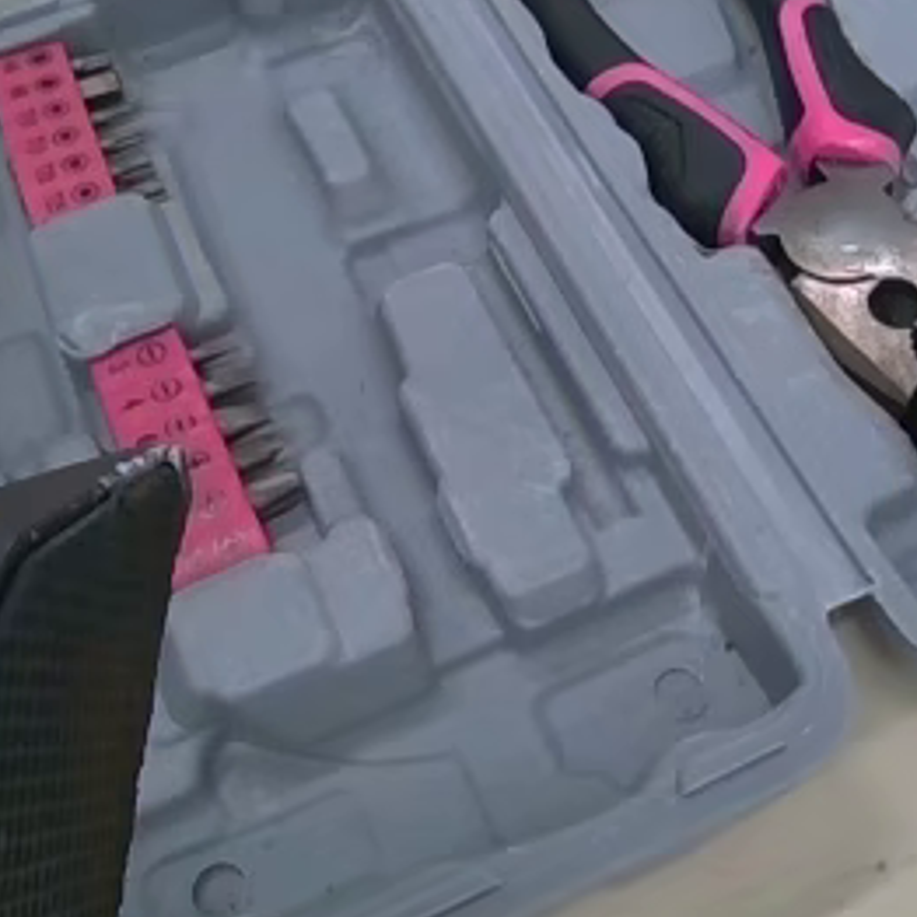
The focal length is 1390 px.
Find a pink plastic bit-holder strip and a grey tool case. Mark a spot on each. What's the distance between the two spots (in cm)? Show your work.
Pink plastic bit-holder strip: pixel (36, 103), depth ≈ 26.4 cm
Grey tool case: pixel (526, 649), depth ≈ 20.4 cm
Offset in the image plane ≈ 13.0 cm
Depth offset = 26.4 - 20.4 = 6.0 cm
Distance = sqrt(offset in the image plane^2 + depth offset^2) = sqrt(13.0^2 + 6.0^2) = 14.3 cm
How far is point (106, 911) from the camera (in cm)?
8.1
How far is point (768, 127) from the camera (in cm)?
25.9
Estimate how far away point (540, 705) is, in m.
0.200
